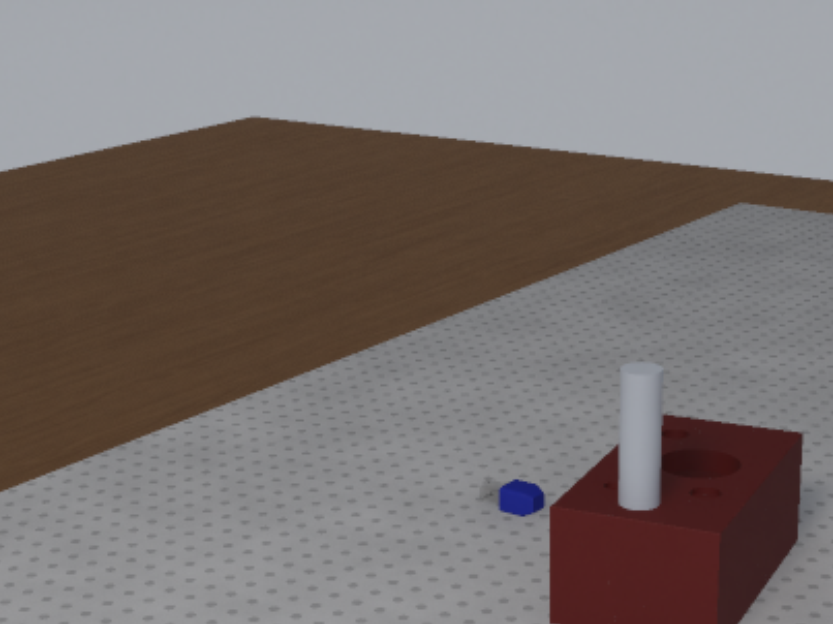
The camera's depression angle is 16 degrees.
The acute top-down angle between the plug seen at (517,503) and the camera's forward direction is 52 degrees.
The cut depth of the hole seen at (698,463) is 1.1 cm.
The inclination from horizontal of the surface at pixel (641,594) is 90 degrees.
